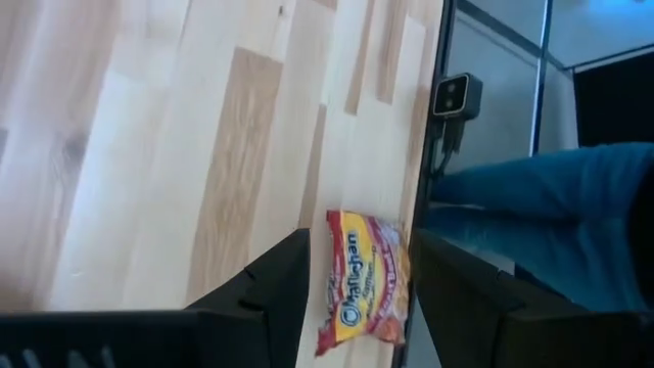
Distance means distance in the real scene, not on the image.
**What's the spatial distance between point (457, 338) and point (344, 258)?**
roughly 8.8 inches

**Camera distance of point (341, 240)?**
roughly 11.8 inches

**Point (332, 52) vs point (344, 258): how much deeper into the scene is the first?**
roughly 1.9 inches

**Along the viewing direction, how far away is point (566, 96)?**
roughly 83.2 inches

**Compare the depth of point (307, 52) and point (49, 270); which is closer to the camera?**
point (49, 270)

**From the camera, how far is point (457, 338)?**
roughly 3.0 inches

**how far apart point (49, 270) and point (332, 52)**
roughly 12.0 inches

